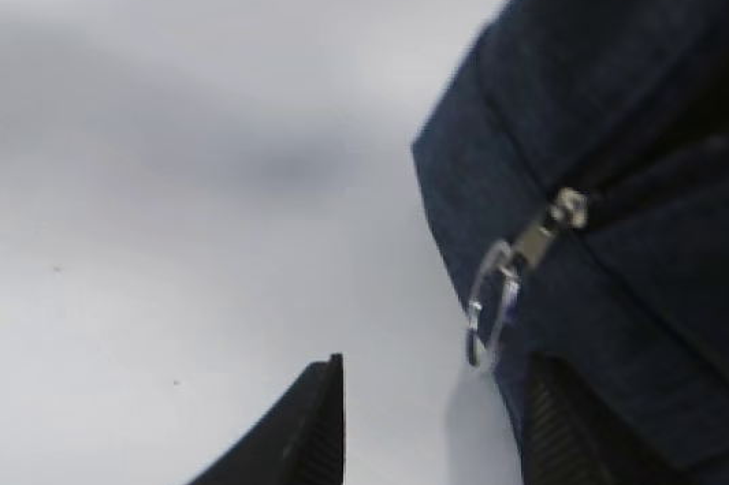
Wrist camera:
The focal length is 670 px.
Input: how far left or right do the fingers have to go to be in line with the bag near x=644, y=163
(in mm)
Output: 36 millimeters right
Input: How far does the arm still need to advance before the fingertips are even with the bag near x=644, y=163 (mm)?
Output: around 9 millimeters
